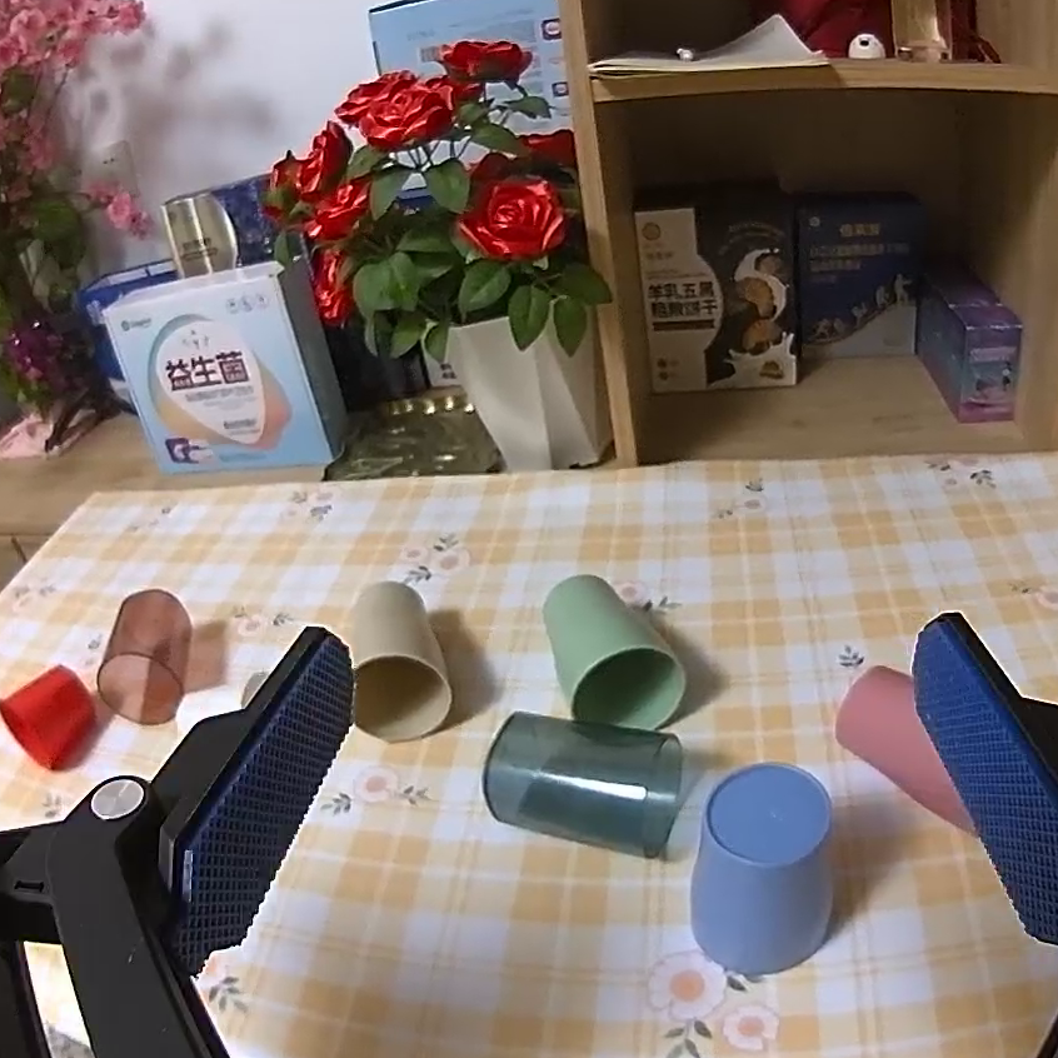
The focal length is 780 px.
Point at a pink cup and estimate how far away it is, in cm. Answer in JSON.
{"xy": [878, 724], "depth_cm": 37.8}
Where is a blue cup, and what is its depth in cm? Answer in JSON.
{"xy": [760, 898], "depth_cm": 27.2}
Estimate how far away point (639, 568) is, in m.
0.595
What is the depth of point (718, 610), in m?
0.541
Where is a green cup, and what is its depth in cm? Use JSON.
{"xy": [600, 655], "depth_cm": 41.9}
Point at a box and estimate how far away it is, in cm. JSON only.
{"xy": [858, 244], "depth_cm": 86.8}
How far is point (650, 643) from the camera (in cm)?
43.1
